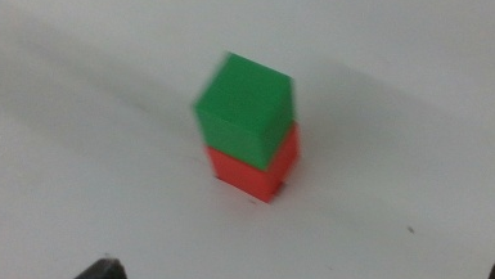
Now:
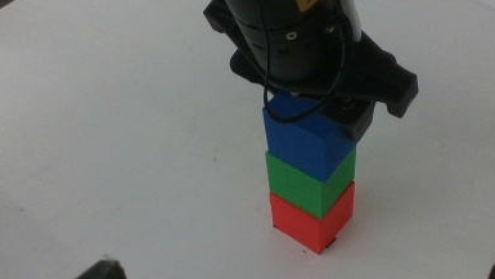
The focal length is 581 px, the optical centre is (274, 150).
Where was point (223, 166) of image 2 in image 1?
[153, 116]
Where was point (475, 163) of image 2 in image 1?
[422, 84]
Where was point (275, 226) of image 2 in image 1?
[218, 178]
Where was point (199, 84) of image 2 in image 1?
[116, 22]
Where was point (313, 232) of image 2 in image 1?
[259, 183]
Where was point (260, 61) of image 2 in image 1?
moved
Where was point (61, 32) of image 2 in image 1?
out of view
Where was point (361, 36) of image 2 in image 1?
moved
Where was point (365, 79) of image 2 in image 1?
moved
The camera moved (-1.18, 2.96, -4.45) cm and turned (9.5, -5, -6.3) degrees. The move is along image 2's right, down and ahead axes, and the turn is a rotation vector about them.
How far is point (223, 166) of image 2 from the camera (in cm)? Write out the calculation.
Same point in image 1: (153, 116)
Lens distortion: small
Corrected for the turn = (153, 116) rotated by (-9.5, 5, 6.3) degrees = (204, 202)
Parallax in y = 202 - 166 = 36 px
Pixels from centre = 202 - 150 = 52 px
Depth = (focal length * move down - pixels from centre * move ahead) / parallax = (581 * 2.96 - 52 * (-4.45)) / 36 = (1719.76 - (-231.4)) / 36 = 1951.16 / 36 = 54.2 cm
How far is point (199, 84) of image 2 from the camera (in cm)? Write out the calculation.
Same point in image 1: (116, 22)
Lens distortion: small
Corrected for the turn = (116, 22) rotated by (-9.5, 5, 6.3) degrees = (182, 109)
Parallax in y = 109 - 84 = 25 px
Pixels from centre = 109 - 150 = -41 px
Depth = (focal length * move down - pixels from centre * move ahead) / parallax = (581 * 2.96 - (-41) * (-4.45)) / 25 = (1719.76 - 182.45) / 25 = 1537.31 / 25 = 61.5 cm
